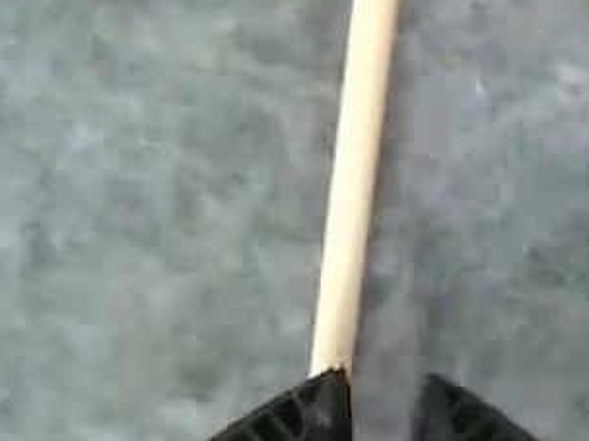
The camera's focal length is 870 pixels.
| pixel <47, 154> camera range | 14cm |
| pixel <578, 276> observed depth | 12cm |
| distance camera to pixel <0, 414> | 15cm |
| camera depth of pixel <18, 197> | 14cm |
